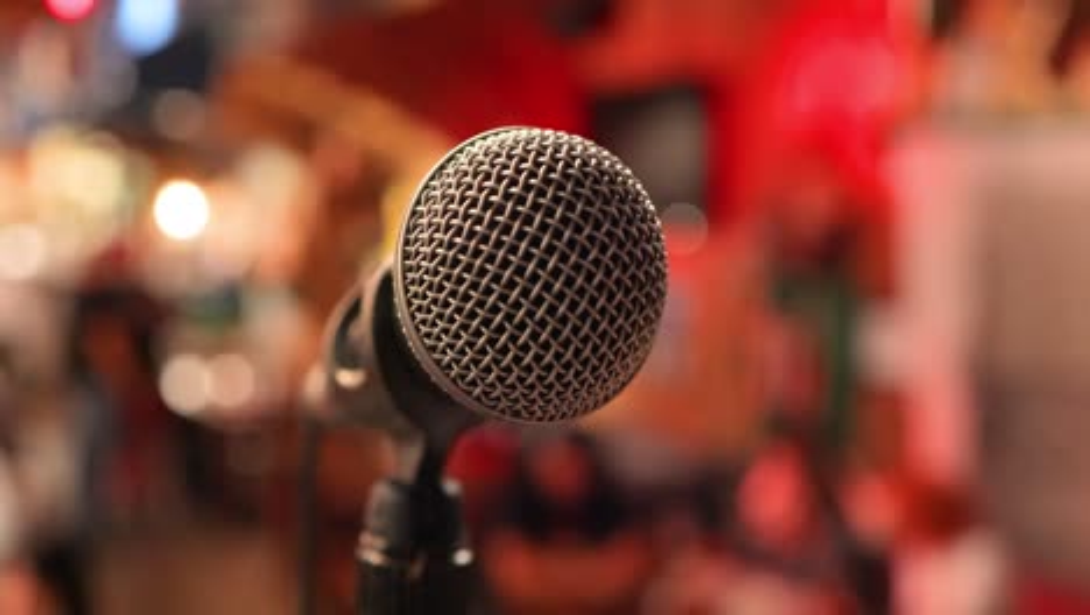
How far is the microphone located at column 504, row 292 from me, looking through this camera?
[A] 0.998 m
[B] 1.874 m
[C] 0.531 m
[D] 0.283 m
[D]
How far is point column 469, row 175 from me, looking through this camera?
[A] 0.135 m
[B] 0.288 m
[B]
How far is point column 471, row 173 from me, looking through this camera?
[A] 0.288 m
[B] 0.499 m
[A]
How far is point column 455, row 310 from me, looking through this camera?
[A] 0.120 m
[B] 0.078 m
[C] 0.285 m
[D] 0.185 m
[C]
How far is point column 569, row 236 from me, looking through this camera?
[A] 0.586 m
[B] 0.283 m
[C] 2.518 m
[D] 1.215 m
[B]
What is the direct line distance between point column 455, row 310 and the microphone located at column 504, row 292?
0.010 m
